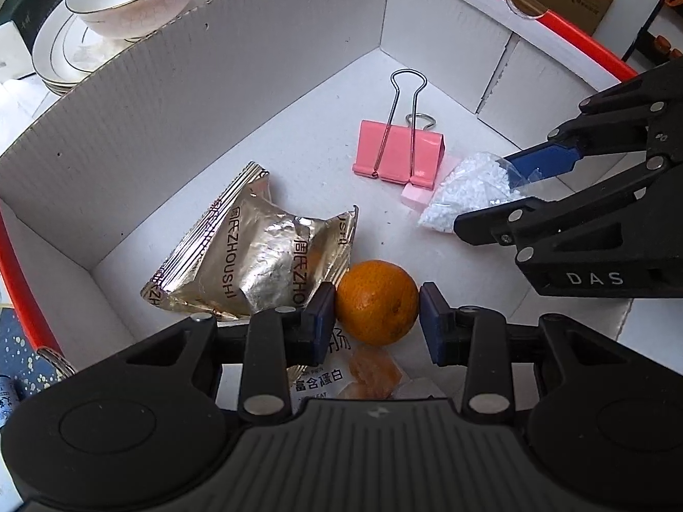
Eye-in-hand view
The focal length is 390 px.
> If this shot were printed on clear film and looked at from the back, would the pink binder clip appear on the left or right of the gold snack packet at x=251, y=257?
left
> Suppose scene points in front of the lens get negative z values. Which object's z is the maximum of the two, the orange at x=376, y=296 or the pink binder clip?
the orange
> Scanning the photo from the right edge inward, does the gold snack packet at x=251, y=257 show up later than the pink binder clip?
yes
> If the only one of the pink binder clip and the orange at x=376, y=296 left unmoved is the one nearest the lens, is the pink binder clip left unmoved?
no
